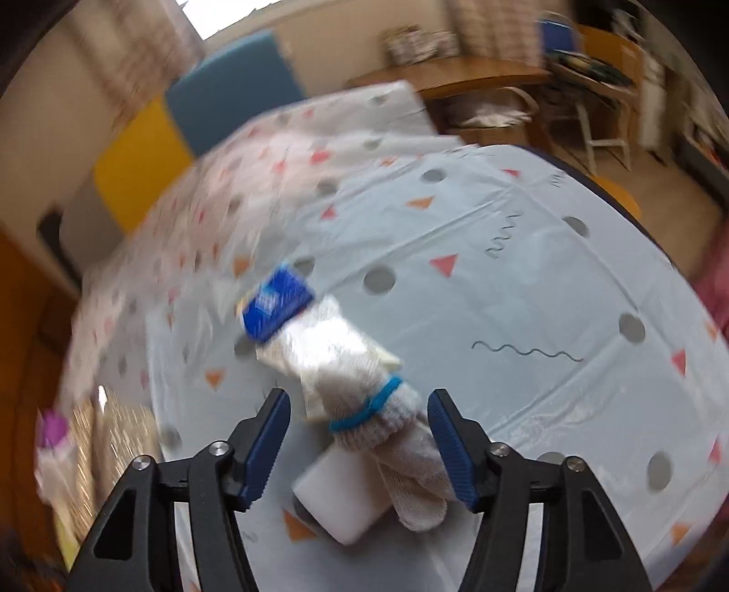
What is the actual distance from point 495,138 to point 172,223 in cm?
89.6

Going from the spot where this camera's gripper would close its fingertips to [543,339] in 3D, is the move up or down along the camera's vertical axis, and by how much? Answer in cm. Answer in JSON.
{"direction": "up", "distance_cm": 2.1}

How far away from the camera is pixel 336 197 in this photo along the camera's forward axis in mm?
348

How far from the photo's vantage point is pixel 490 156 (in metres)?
0.299

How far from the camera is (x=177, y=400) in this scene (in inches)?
10.65

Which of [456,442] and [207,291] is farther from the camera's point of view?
[207,291]

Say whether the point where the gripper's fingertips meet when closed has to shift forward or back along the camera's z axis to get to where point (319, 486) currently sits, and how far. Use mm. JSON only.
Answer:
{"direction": "forward", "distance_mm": 33}

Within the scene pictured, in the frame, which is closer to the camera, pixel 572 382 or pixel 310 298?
pixel 572 382

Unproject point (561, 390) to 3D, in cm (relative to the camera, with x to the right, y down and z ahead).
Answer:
(14.2, 5.1, 15.4)

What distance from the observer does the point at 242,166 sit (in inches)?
16.33

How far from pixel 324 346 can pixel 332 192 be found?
0.810ft

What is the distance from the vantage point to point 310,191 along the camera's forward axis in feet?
1.167

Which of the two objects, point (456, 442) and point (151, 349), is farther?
point (151, 349)

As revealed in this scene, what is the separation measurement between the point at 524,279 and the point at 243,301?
0.267m

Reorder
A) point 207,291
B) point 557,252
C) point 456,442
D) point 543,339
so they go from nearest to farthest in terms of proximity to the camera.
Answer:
point 456,442 → point 543,339 → point 557,252 → point 207,291

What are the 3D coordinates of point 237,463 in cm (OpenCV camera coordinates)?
(-3.8, 4.5, 7.3)

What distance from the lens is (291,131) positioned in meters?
0.494

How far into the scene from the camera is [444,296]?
0.226 metres

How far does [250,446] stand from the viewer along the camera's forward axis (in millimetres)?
79

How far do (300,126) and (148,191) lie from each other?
573 mm

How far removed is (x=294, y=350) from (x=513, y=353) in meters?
0.164

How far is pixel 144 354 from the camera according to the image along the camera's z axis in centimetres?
33.8

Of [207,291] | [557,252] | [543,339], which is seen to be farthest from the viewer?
[207,291]

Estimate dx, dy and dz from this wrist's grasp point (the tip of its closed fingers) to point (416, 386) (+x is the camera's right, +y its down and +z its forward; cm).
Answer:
(4.2, 1.4, 6.8)

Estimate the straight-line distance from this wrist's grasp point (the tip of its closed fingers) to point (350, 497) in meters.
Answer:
0.080

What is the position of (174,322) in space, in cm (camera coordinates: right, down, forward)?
(-26.5, 0.7, 34.2)
